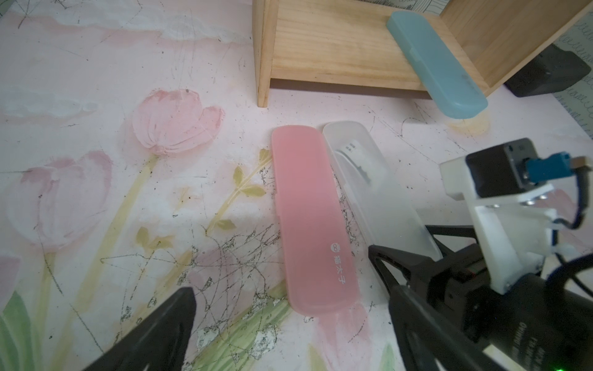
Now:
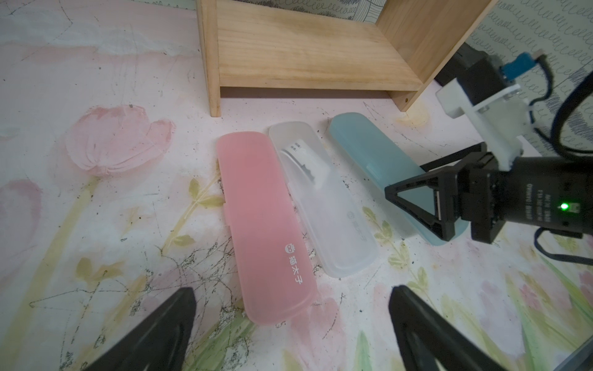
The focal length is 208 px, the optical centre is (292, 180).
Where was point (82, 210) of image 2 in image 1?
[143, 184]
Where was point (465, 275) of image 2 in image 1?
hidden
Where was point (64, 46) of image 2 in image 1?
[134, 29]
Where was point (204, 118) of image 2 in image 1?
[251, 108]
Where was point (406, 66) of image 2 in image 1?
[471, 65]
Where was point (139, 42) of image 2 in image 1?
[197, 27]
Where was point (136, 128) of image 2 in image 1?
[190, 112]
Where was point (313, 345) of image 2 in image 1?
[338, 347]
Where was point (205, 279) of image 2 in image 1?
[242, 264]
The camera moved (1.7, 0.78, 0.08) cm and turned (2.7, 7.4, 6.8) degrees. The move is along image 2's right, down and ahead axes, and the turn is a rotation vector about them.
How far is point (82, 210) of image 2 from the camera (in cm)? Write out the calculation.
In image 1: (143, 184)
Lens distortion: small
With the camera's turn undone = (143, 184) rotated by (-2.7, -7.4, -6.8) degrees = (100, 216)
Disparity in x = 100 − 82 = 18 px
Pixels from centre = 100 − 292 = -192 px
Depth = (focal length × move right − pixels from centre × move ahead) ÷ disparity = (208 × 1.7 − (-192) × 0.08) ÷ 18 = (353.6 − (-15.36)) ÷ 18 = 368.96 ÷ 18 = 20.5 cm
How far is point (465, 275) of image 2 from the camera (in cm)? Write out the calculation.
In image 1: hidden, so can't triangulate
Depth ≈ 28.2 cm
